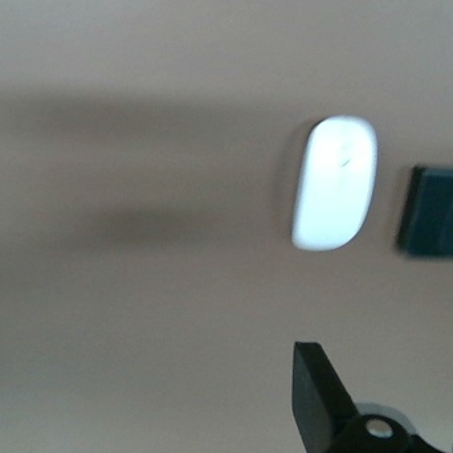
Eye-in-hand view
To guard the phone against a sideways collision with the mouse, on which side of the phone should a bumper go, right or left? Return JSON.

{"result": "left"}

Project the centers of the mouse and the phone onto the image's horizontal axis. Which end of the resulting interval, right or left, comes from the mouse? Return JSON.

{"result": "left"}

